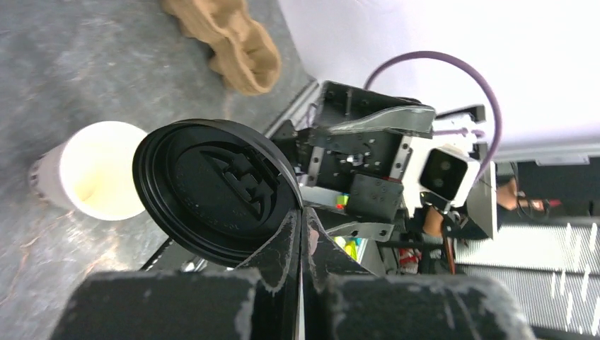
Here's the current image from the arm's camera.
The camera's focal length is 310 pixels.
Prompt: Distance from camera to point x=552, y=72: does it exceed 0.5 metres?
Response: Yep.

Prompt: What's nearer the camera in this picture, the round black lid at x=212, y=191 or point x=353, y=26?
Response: The round black lid at x=212, y=191.

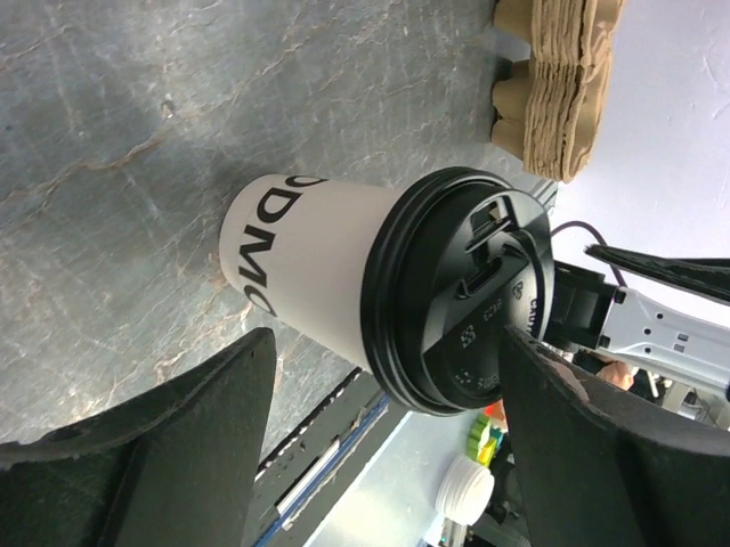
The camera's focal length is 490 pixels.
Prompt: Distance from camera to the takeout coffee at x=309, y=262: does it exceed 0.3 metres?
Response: Nope.

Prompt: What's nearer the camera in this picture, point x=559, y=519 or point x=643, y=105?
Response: Point x=559, y=519.

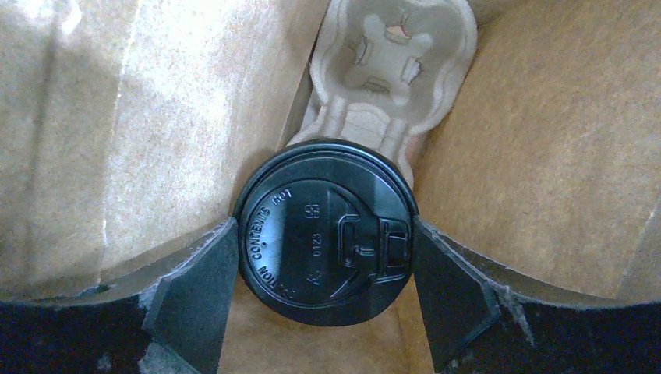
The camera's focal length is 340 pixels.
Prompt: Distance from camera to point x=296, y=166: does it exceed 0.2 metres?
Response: Nope.

